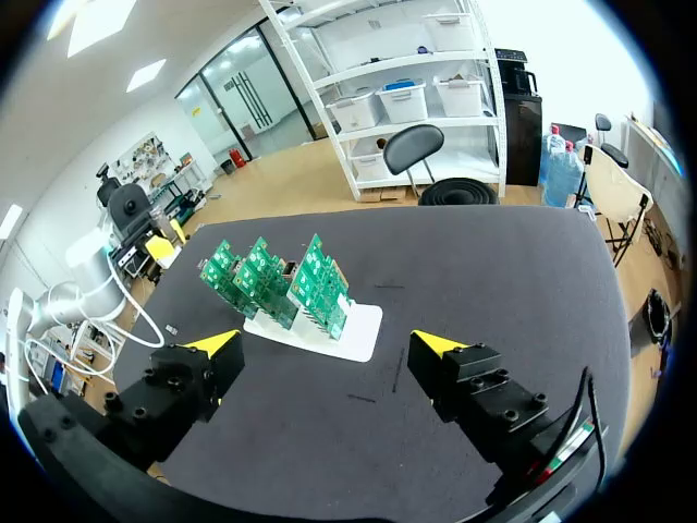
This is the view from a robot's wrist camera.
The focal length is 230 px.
Is the camera more than 50 inches away from the spot at pixel 320,73? True or false?
Answer: true
camera to the spot at pixel 410,101 distance pls
Tell me briefly.
Answer: It's roughly 41.1 inches from the lens.
Which is the more faraway one, the spot at pixel 214,236 or the spot at pixel 359,155? Tell me briefly.
Answer: The spot at pixel 359,155.
In the actual world, the spot at pixel 320,73 is how far from the spot at pixel 359,155? Tell me briefly.
Answer: Somewhere around 62.7 inches.
